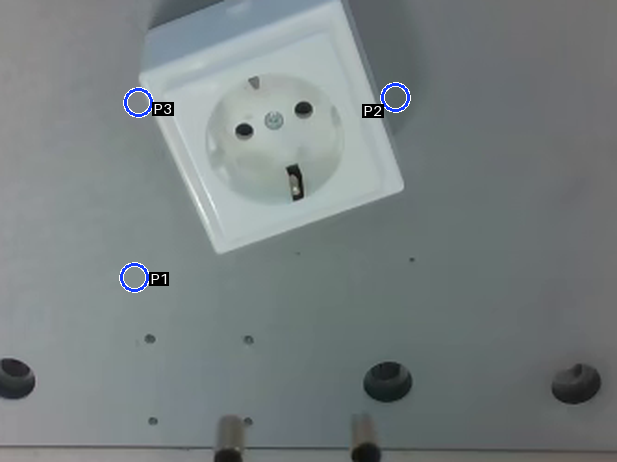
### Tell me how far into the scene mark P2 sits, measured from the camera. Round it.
About 15 inches.

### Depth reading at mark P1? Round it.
That's 16 inches.

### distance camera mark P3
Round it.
Looks like 14 inches.

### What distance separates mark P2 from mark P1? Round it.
They're about 4 inches apart.

